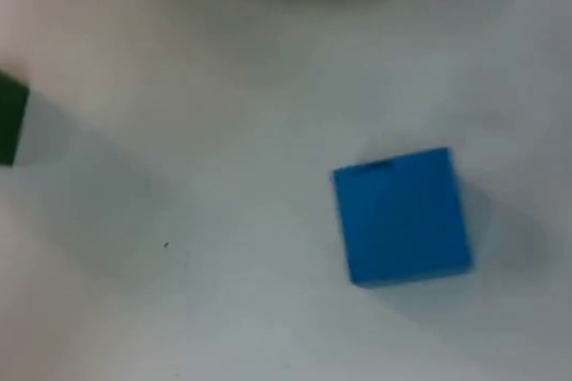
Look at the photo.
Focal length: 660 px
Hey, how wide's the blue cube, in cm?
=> 4.8 cm
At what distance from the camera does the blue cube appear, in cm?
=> 26.7 cm
